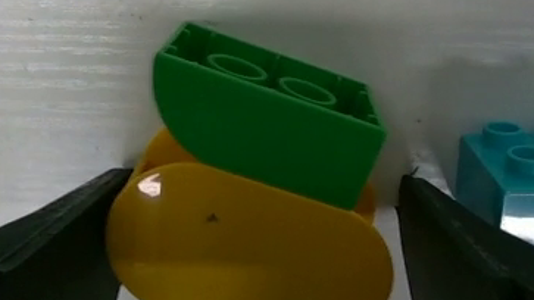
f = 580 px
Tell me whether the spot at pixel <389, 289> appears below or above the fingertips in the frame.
Below
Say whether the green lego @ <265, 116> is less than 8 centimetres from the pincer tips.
Yep
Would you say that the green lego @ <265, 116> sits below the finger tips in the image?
Nope
